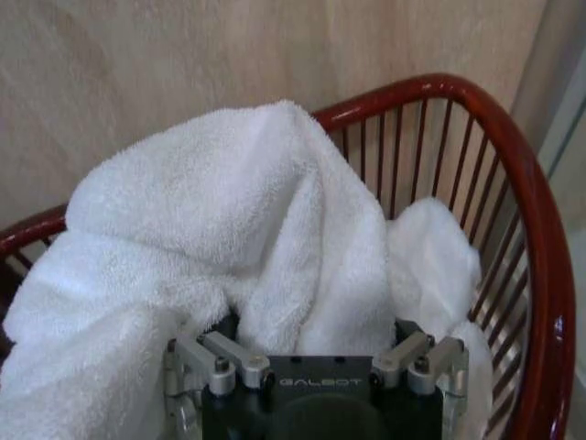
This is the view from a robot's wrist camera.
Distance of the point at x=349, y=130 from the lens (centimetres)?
26.4 centimetres
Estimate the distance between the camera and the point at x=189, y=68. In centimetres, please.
22.0 centimetres
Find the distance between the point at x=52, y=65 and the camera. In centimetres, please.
20.0 centimetres
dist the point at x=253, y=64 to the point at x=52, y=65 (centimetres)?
13.6 centimetres
